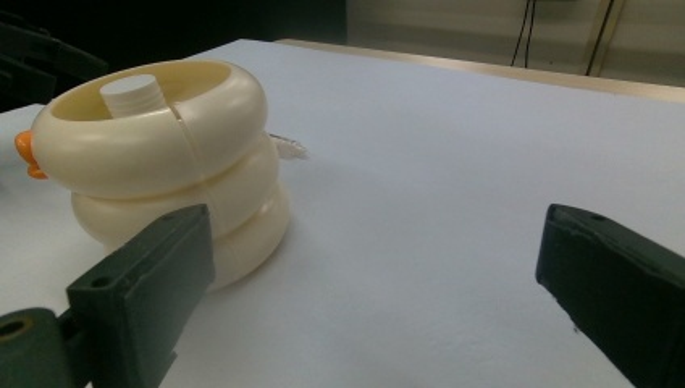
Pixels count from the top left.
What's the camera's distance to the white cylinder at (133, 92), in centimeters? 16.8 cm
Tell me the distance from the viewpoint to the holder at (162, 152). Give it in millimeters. 132 mm
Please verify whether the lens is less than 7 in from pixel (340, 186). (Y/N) N
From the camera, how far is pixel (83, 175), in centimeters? 13.1 cm
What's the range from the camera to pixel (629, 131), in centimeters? 27.4 cm
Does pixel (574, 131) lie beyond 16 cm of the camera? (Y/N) Y
